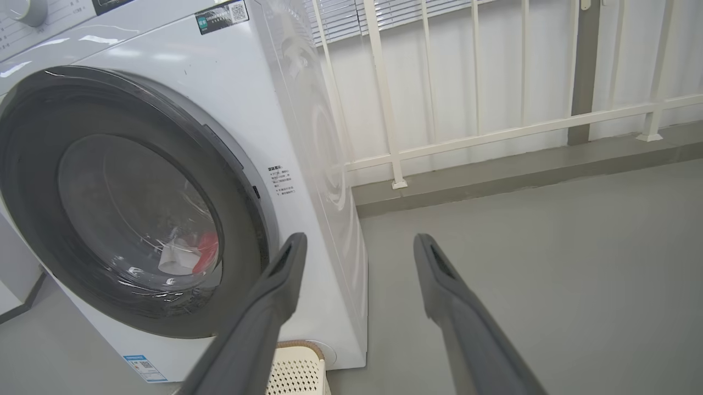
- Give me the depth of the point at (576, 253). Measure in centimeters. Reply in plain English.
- It's about 72.4 centimetres away.
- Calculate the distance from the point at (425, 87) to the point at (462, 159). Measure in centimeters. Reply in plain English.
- My estimate is 38.9 centimetres.
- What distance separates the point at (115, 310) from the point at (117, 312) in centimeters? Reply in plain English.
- 0.7 centimetres
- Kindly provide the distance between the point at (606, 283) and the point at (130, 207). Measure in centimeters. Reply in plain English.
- roughly 107.5 centimetres
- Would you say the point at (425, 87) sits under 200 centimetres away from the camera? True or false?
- true
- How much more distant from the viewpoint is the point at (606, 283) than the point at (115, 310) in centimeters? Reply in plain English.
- Estimated 12.6 centimetres.
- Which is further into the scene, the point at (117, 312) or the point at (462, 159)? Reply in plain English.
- The farther one is the point at (462, 159).
